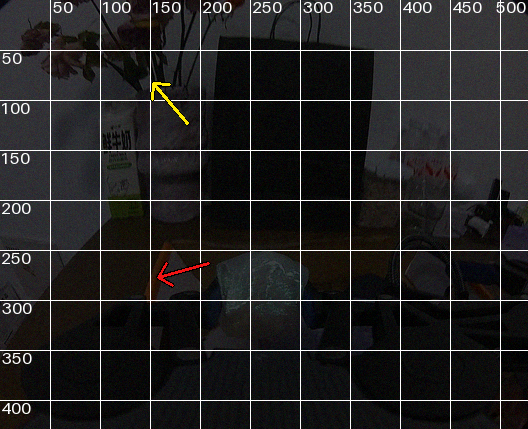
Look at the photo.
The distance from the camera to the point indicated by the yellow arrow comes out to 31.9 centimetres.
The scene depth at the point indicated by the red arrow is 20.0 centimetres.
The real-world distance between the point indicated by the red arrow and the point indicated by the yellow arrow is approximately 30.4 centimetres.
